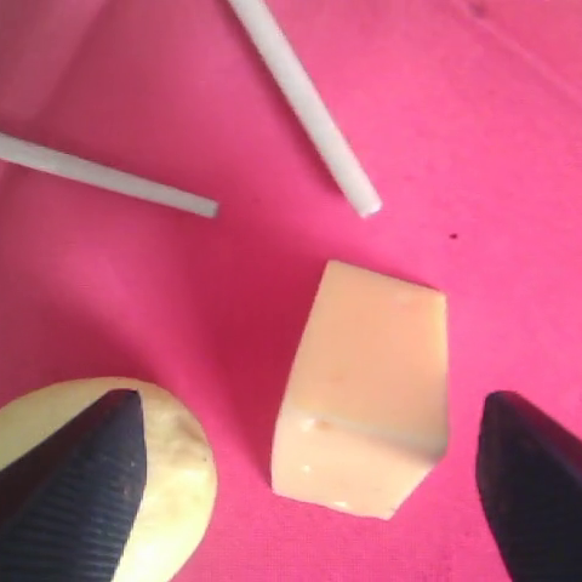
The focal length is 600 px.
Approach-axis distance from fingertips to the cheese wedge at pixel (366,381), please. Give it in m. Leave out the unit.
0.007

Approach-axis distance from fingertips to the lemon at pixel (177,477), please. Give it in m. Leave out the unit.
0.013

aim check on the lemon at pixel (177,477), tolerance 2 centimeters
No.

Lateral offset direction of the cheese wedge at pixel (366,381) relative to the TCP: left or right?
right

